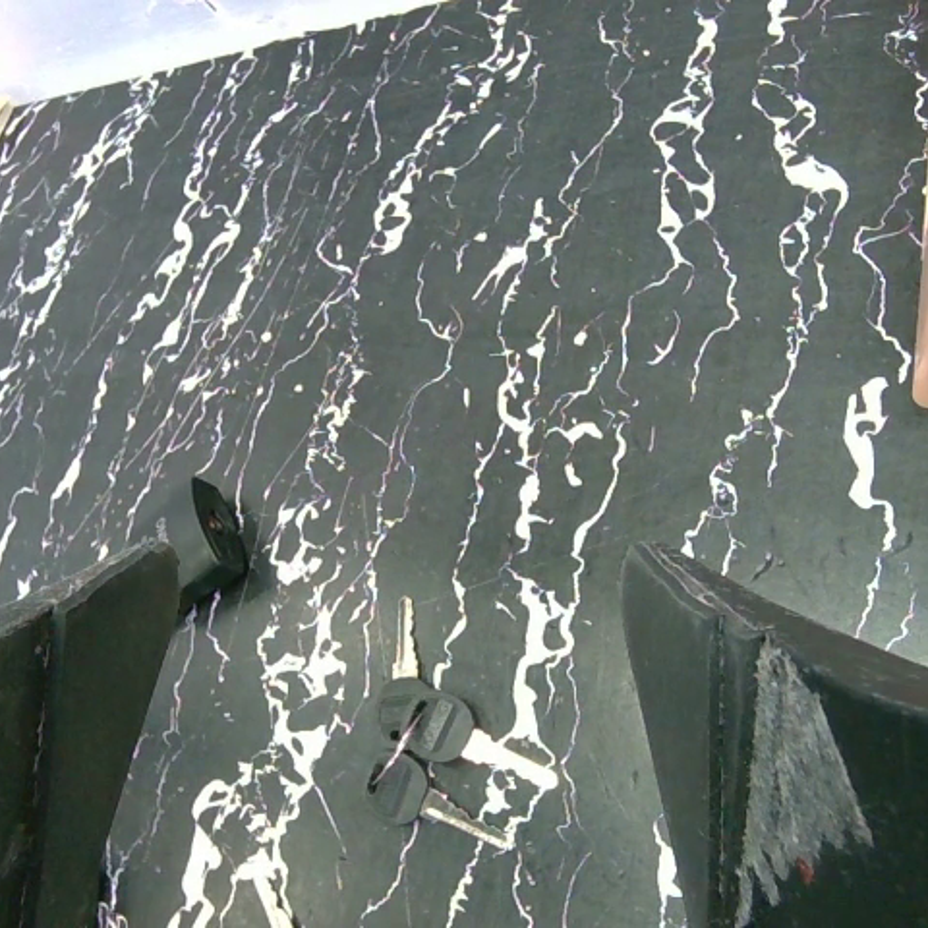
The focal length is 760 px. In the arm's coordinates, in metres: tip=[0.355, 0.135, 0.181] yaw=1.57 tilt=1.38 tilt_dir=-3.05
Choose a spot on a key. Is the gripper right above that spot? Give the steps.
Key: at (401, 793)
Spot straight below the gripper: (606, 700)
Error right in the image ≈ -0.083 m
Error up in the image ≈ -0.028 m
Image right, in the arm's axes = (cos(yaw), sin(yaw)) = (cos(1.57), sin(1.57)) = (0.001, 1.000)
Image up, in the arm's axes = (-sin(yaw), cos(yaw)) = (-1.000, 0.001)
Move = error right × image right + error up × image up = -0.083 × (0.001, 1.000) + (-0.028) × (-1.000, 0.001) = (0.028, -0.083) m
Goal = tip + move = (0.355, 0.135) + (0.028, -0.083) = (0.383, 0.052) m
Distance to move = √(0.028² + (-0.083)²) = 0.088 m
Lined up (within 0.02 m)? 0.088 ≥ 0.02, so no
